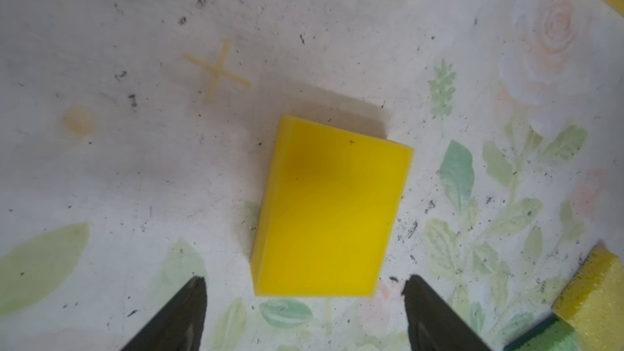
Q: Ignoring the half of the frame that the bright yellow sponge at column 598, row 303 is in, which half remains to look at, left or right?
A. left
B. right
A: A. left
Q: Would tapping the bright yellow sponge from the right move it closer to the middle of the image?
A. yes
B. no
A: A. yes
